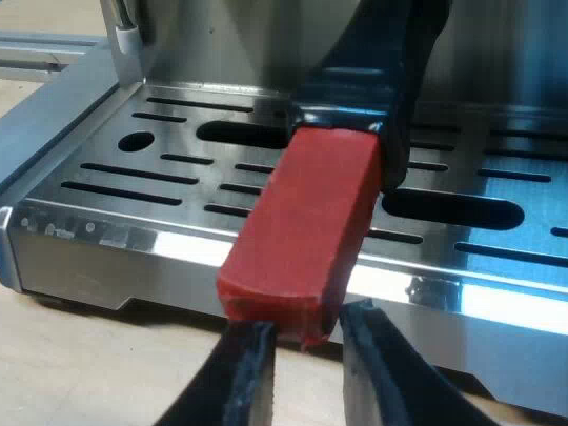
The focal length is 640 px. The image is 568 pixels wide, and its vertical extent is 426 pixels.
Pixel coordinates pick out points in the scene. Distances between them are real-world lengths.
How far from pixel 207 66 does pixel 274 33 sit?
0.048 metres

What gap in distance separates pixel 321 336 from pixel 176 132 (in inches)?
9.53

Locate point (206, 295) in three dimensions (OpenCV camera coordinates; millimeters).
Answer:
(-31, 33, 260)

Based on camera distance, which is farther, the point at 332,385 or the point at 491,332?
the point at 332,385

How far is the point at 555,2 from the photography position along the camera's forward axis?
0.886ft

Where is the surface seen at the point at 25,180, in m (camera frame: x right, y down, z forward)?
(-0.129, -0.016, 0.328)

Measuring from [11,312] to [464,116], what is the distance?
0.822 ft

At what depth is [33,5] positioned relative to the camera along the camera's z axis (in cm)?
71.4

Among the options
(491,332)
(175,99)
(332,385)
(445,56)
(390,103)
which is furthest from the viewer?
(175,99)

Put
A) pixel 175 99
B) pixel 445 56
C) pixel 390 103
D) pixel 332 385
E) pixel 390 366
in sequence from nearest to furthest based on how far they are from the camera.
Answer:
pixel 390 366 < pixel 390 103 < pixel 332 385 < pixel 445 56 < pixel 175 99

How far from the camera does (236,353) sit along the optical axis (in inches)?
3.78

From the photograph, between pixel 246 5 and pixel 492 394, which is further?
pixel 246 5

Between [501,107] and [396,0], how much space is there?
0.434 feet

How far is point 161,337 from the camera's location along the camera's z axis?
30.8 cm

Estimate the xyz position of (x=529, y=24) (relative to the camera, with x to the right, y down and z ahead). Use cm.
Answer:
(10.7, -8.2, 28.0)

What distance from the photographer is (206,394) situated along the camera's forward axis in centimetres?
8.6

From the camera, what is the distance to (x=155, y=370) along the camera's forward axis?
11.62 inches

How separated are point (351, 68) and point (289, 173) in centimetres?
4.6

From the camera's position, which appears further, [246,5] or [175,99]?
[175,99]

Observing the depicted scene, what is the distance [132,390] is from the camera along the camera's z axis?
29.0cm

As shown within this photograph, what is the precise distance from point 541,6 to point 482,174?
0.074m

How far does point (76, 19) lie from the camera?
0.664 m

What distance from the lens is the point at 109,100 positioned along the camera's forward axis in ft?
1.221
